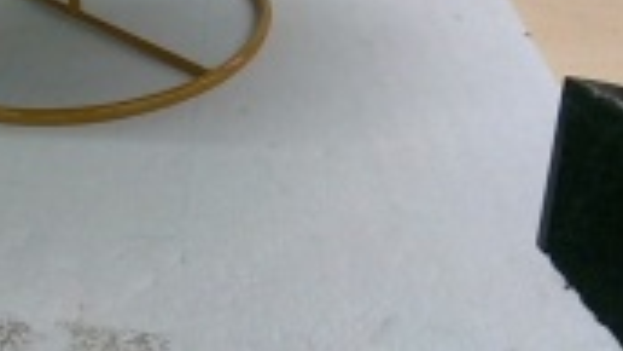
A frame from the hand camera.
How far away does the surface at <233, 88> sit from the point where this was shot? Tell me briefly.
Estimated at 27.0 centimeters.
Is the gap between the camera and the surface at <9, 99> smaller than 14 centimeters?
No.
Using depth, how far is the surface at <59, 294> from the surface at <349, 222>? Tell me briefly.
approx 8.0 centimeters
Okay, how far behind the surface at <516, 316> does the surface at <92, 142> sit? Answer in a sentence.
Depth difference is 3.7 centimeters.
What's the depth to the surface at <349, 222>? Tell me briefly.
Roughly 22.1 centimeters from the viewpoint.
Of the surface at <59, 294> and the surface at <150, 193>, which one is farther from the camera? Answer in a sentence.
The surface at <150, 193> is deeper.
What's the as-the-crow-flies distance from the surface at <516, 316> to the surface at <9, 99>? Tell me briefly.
~16.7 centimeters
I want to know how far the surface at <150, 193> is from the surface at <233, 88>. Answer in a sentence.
I'd say 6.2 centimeters.
